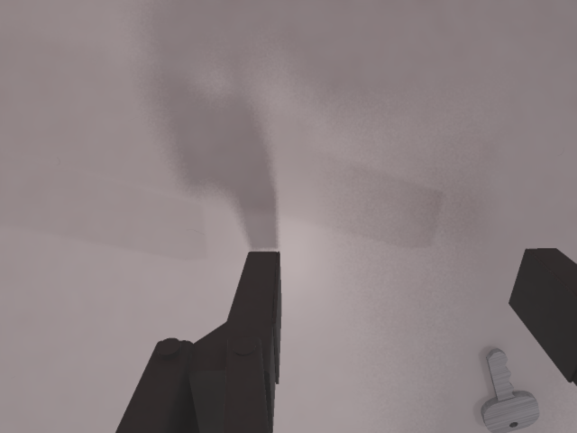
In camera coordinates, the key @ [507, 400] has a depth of 16.9 centimetres.
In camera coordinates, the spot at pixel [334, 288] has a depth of 14.0 centimetres.
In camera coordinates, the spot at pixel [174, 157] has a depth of 11.5 centimetres.
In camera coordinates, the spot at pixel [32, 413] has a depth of 16.7 centimetres.
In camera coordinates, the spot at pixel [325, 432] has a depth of 18.0 centimetres.
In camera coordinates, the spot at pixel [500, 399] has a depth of 16.9 centimetres.
